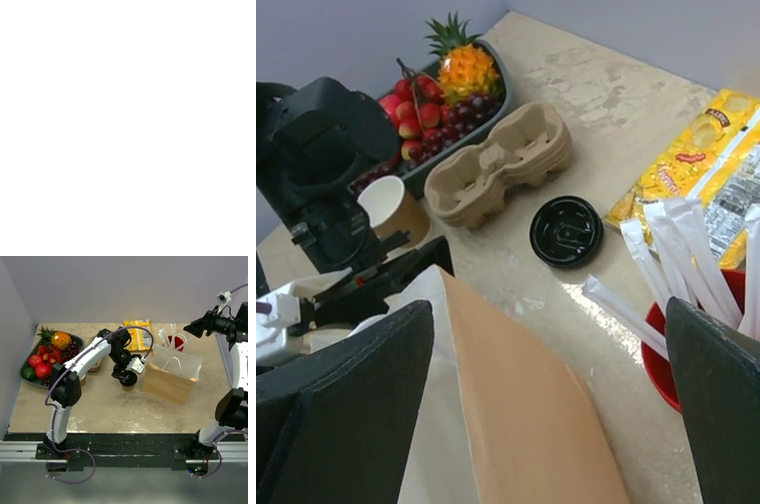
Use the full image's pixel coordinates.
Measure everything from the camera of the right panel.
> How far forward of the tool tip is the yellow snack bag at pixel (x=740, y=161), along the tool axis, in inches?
13 inches
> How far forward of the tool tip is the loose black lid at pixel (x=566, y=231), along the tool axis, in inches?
12 inches
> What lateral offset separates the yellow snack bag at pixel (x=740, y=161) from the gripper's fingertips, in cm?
right 21 centimeters
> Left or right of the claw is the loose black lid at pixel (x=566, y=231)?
right
